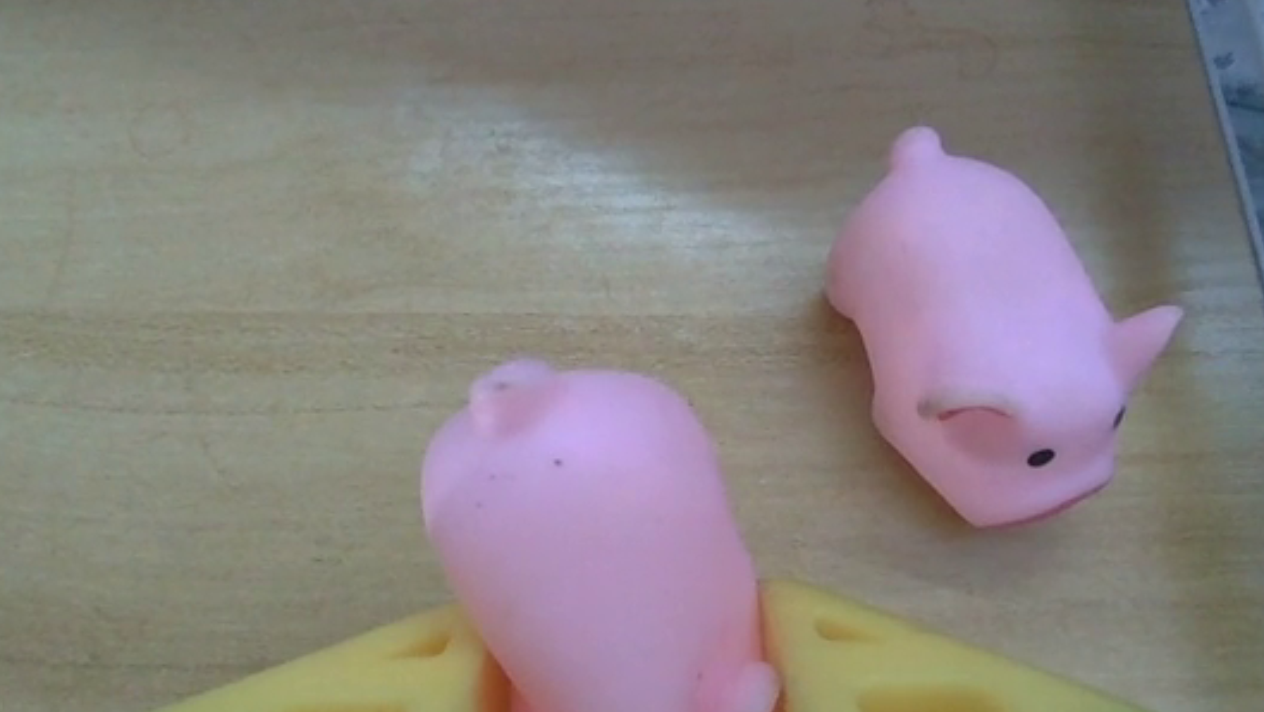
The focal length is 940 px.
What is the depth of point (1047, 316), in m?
0.108
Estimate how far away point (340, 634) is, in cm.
11.7
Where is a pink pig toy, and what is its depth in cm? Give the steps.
Location: (1007, 373)
Opposite edges: (842, 229), (1114, 448)
Apparent size = sqrt((1114 - 842)**2 + (448 - 229)**2) = 349 px
Physical size ~ 4.2 cm
Depth = focal length * physical size / apparent size = 940 * 4.2 / 349 = 11.3 cm
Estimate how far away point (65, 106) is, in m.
0.146
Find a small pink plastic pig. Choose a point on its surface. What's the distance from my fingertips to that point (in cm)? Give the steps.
Where the fingertips would meet: at (630, 633), depth ~ 9.3 cm
Small pink plastic pig: at (586, 541), depth ~ 7.3 cm
Forward = object depth - fingertip depth = 7.3 - 9.3 = -2.0 cm
Right of the fingertips ~ -0.4 cm
Down from the fingertips ~ -1.5 cm
Straight-line distance = sqrt(forward**2 + right**2 + down**2) = sqrt((-2.0)**2 + (-0.4)**2 + (-1.5)**2) = 2.5 cm
